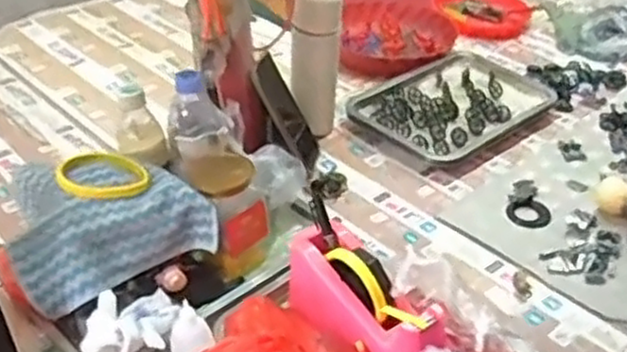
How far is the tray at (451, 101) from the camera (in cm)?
115.6
